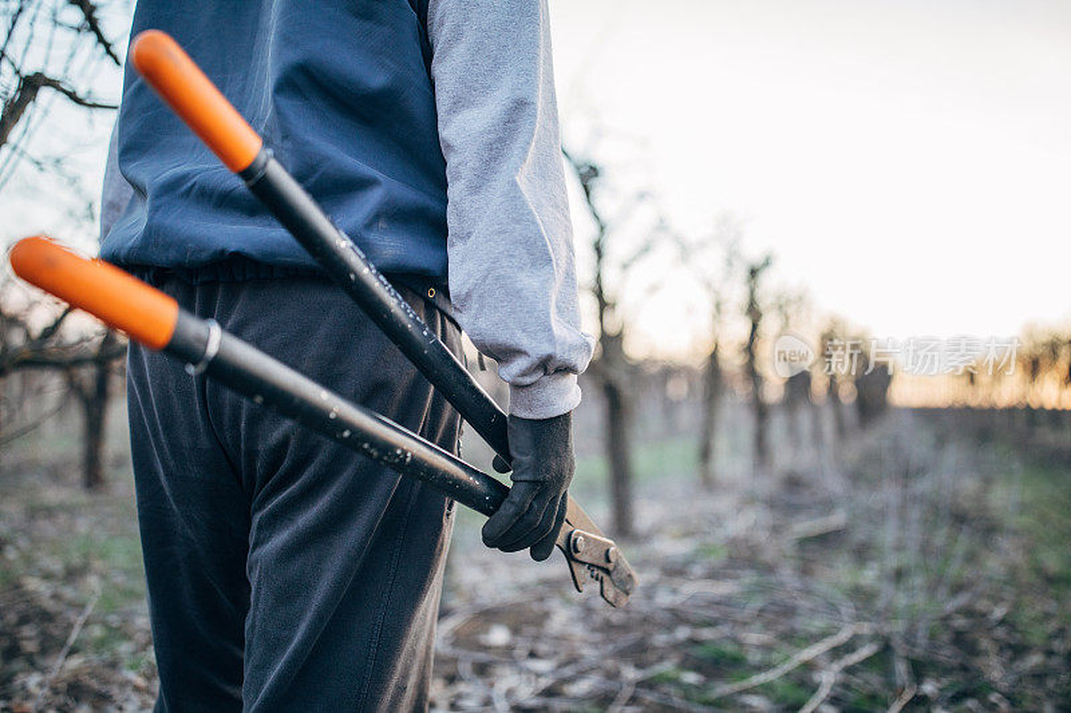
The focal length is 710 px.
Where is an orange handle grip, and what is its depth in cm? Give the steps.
Position in the image: (98, 289)
Edges: (12, 248), (174, 329)
Size in the image = √((174 - 12)² + (329 - 248)²) = 181 px
Real size ≈ 12.6 cm
Distance from the camera = focal length × real size / size in the image = 710 × 12.6 / 181 = 49.4 cm
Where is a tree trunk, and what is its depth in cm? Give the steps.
Position in the image: (619, 456)
Edges: (613, 379), (624, 537)
Size in the image = √((624 - 613)² + (537 - 379)²) = 158 px
Real size ≈ 108.5 cm
Distance from the camera = focal length × real size / size in the image = 710 × 108.5 / 158 = 487.6 cm
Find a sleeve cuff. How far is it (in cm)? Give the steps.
Position in the image: (545, 396)
Edges: (510, 405), (579, 388)
Size in the image = √((579 - 510)² + (405 - 388)²) = 71 px
Real size ≈ 7.7 cm
Distance from the camera = focal length × real size / size in the image = 710 × 7.7 / 71 = 77.0 cm
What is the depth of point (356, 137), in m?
0.783
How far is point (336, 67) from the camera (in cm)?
76.0
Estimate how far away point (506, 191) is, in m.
0.746
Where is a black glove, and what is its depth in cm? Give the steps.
Position in the image: (534, 486)
Edges: (520, 550), (549, 419)
Size in the image = √((549 - 520)² + (550 - 419)²) = 134 px
Real size ≈ 14.9 cm
Distance from the camera = focal length × real size / size in the image = 710 × 14.9 / 134 = 78.9 cm
